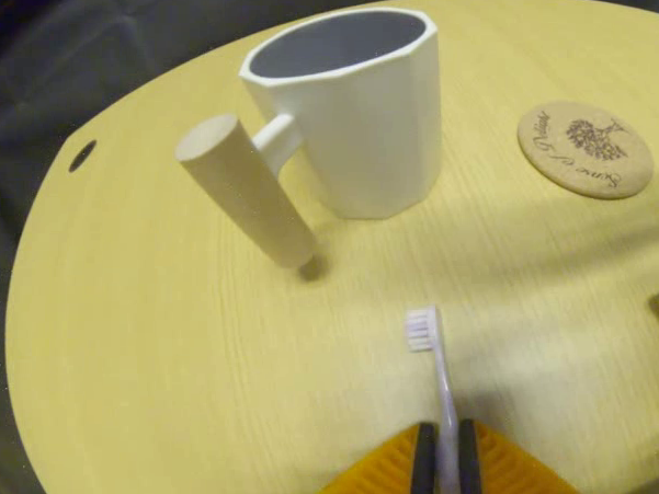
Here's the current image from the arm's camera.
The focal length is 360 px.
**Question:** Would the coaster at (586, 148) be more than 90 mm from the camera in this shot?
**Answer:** yes

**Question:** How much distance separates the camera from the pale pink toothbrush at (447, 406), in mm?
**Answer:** Its depth is about 129 mm.

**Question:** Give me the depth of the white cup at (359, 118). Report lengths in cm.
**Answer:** The camera is 12.6 cm from the white cup at (359, 118).

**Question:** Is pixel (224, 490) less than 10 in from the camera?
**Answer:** yes

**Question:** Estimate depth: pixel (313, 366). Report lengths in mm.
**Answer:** Maybe 164 mm.

